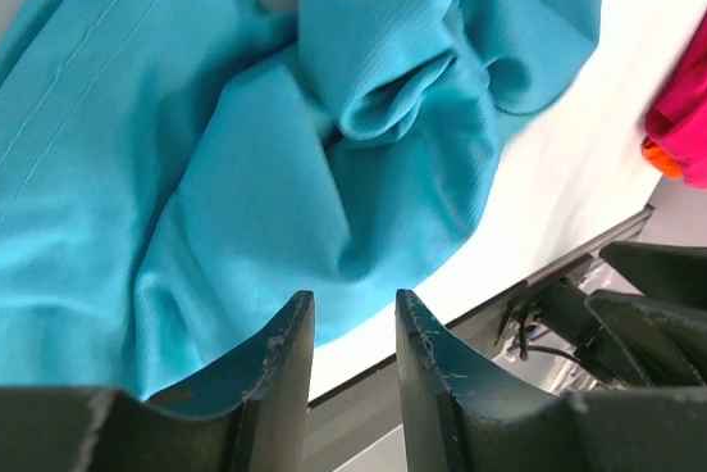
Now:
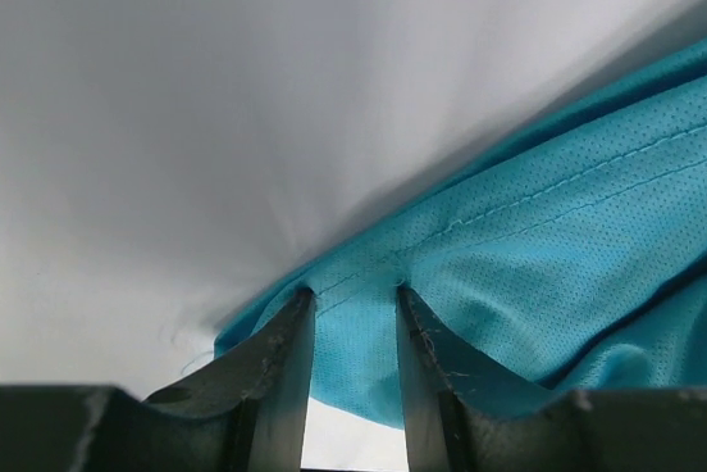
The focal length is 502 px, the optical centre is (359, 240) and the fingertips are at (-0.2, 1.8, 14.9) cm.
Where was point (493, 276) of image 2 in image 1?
[16, 279]
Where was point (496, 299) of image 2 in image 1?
[37, 294]
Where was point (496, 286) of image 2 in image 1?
[24, 285]
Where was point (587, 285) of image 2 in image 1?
[86, 254]
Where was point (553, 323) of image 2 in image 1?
[92, 292]
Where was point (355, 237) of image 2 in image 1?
out of view
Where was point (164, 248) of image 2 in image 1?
out of view
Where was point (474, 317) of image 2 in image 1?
[42, 318]
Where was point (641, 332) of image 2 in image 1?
[151, 258]
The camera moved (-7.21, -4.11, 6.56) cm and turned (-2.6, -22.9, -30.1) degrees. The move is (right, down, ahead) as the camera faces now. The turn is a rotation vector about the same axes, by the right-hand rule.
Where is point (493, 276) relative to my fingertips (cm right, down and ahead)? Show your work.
Same point in image 1: (16, 279)
Lens distortion: small
Corrected for the turn = (16, 279) rotated by (2.6, 22.9, 30.1) degrees = (276, 149)
Parallax in x = 276 - 493 = -217 px
Pixels from centre = 276 - 359 = -83 px
Depth = (focal length · move right - pixels from centre · move ahead) / parallax = (502 · (-7.21) - (-83) · 6.56) / (-217) = (-3619.42 - (-544.48)) / (-217) = -3074.94 / (-217) = 14.2 cm
Right of the camera = (x - centre x) · depth / focal length = (493 - 359) · 14.2 / 502 = 3.8 cm
Down from the camera = (y - centre y) · depth / focal length = (276 - 240) · 14.2 / 502 = 1.0 cm
Offset = (right, down, depth) - fingertips = (3.8, 1.0, 14.2) - (-0.2, 1.8, 14.9) = (4.0, -0.8, -0.7) cm
Between the fingers? maybe
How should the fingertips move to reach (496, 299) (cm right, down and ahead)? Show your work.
Same point in image 1: (37, 294)
Lens distortion: small
Corrected for the turn = (37, 294) rotated by (2.6, 22.9, 30.1) degrees = (284, 169)
Parallax in x = 284 - 496 = -212 px
Pixels from centre = 284 - 359 = -75 px
Depth = (focal length · move right - pixels from centre · move ahead) / parallax = (502 · (-7.21) - (-75) · 6.56) / (-212) = (-3619.42 - (-492)) / (-212) = -3127.42 / (-212) = 14.8 cm
Right of the camera = (x - centre x) · depth / focal length = (496 - 359) · 14.8 / 502 = 4.0 cm
Down from the camera = (y - centre y) · depth / focal length = (299 - 240) · 14.8 / 502 = 1.7 cm
Offset = (right, down, depth) - fingertips = (4.0, 1.7, 14.8) - (-0.2, 1.8, 14.9) = (4.2, -0.1, -0.1) cm
Between the fingers? maybe
